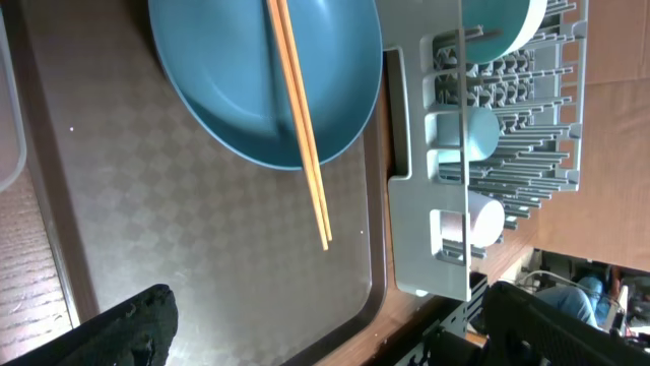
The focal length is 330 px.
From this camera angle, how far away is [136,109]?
0.223 metres

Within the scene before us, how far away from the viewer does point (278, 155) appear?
0.269 metres

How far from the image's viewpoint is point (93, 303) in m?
0.218

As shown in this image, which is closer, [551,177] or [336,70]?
[336,70]

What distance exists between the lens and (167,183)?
24.1cm

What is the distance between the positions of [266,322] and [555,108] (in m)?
0.680

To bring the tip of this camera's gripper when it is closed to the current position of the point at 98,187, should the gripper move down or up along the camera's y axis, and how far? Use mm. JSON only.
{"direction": "up", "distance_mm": 31}

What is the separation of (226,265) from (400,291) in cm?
27.4

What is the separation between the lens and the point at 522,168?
0.594 metres

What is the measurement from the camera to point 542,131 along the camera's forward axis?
636 millimetres

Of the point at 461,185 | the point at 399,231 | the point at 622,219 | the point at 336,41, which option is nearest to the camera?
the point at 336,41

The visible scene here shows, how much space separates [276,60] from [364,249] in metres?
0.233

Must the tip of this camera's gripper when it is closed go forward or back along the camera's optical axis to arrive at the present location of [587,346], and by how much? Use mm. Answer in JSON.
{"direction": "back", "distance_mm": 36}

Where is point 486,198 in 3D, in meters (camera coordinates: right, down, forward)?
(0.188, 0.018, 0.386)

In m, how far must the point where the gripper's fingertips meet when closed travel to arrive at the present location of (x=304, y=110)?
0.187

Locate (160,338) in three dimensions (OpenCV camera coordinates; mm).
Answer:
(-46, 43, 90)

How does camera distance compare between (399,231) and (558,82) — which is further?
(558,82)

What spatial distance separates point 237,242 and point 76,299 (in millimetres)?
114

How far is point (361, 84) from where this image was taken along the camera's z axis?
0.313 m

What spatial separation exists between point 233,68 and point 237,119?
4.1cm

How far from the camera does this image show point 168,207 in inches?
9.58

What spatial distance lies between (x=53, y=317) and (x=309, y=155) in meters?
0.197

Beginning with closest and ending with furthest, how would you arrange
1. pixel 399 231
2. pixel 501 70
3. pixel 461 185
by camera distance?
pixel 461 185
pixel 399 231
pixel 501 70

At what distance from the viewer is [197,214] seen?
258 mm

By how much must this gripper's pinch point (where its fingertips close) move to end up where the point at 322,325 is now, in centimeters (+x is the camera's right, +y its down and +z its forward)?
(-0.4, 12.3, 26.7)

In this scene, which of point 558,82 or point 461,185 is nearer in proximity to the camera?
point 461,185

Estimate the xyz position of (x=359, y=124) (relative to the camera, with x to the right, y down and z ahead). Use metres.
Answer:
(0.029, -0.053, 0.297)
